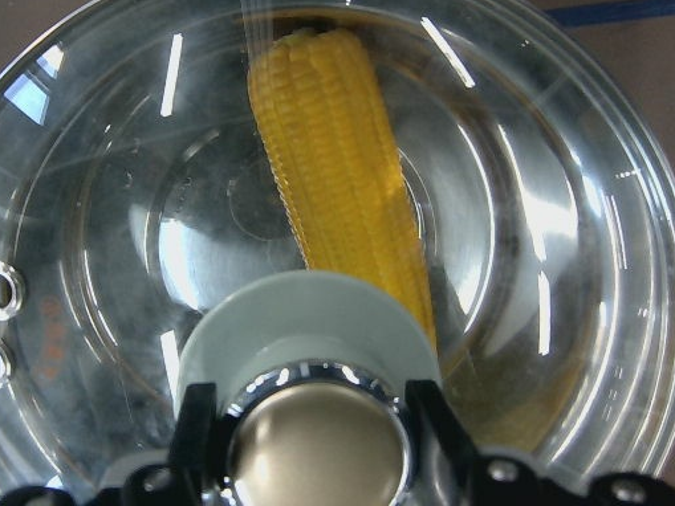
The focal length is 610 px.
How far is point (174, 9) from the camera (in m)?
0.199
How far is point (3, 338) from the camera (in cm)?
21.8
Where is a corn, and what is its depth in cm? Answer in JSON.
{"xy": [316, 98], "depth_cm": 21.6}
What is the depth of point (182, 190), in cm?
28.2
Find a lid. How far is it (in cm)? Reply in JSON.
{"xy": [104, 202], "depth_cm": 26.0}
